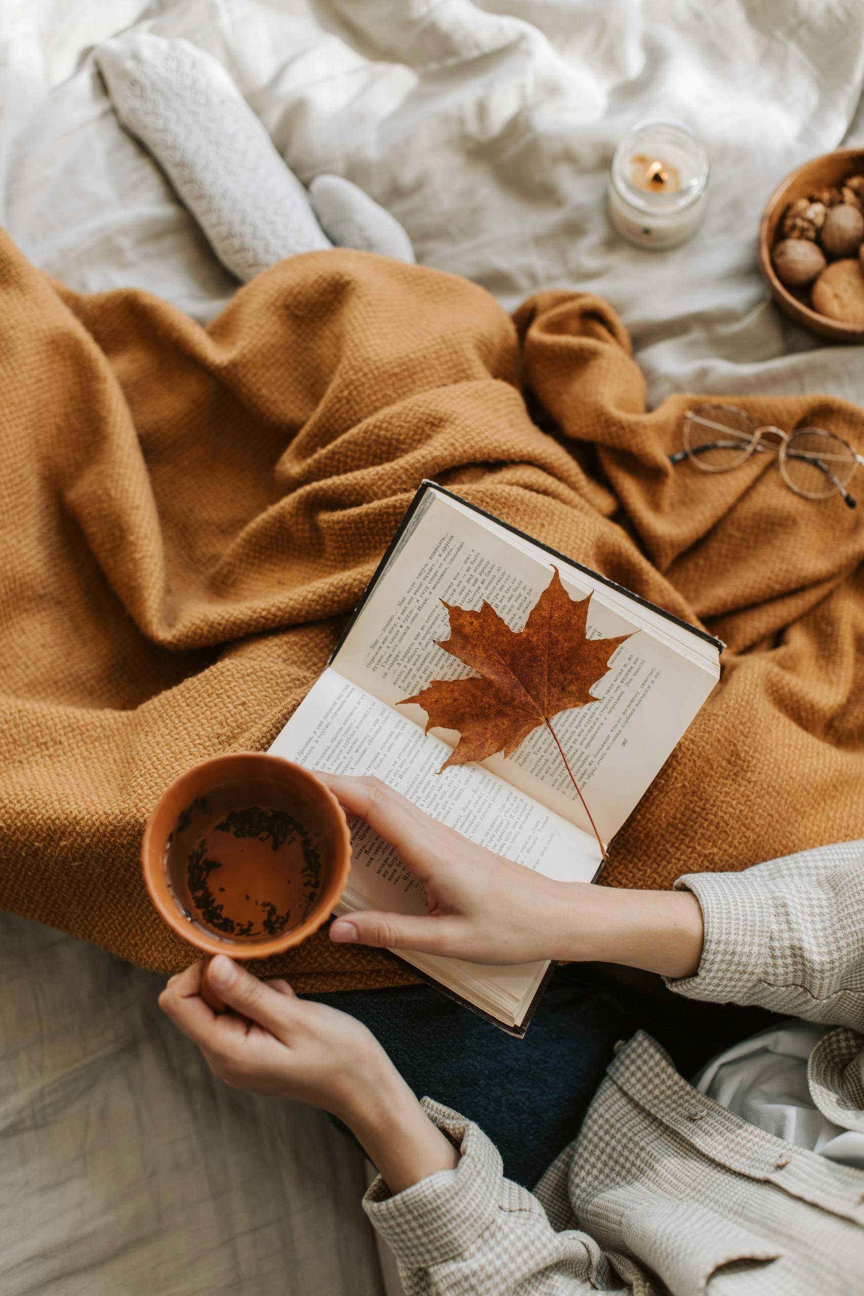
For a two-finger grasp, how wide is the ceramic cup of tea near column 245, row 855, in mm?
It measures about 103 mm.
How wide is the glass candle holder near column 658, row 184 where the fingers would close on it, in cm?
It measures about 6.9 cm.
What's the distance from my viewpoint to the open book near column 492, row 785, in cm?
Approximately 68.1 cm.
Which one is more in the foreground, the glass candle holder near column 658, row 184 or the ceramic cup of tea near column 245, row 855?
Going with the ceramic cup of tea.
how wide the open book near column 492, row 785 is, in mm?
Approximately 277 mm.
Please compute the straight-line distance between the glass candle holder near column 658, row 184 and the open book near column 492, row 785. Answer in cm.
Roughly 46.2 cm.
